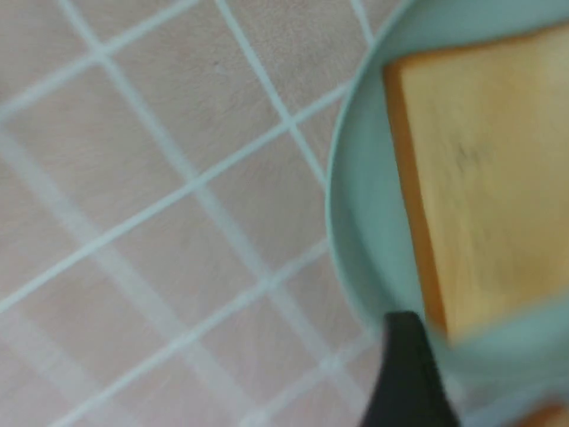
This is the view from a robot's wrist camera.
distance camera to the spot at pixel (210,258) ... 20.4 cm
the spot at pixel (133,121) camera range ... 18.3 cm
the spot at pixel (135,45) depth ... 17.6 cm
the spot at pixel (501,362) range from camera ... 23.3 cm
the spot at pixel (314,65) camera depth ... 19.2 cm
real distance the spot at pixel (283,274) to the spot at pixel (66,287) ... 7.9 cm
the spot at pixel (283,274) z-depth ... 21.4 cm
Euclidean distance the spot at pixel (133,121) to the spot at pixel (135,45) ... 2.4 cm
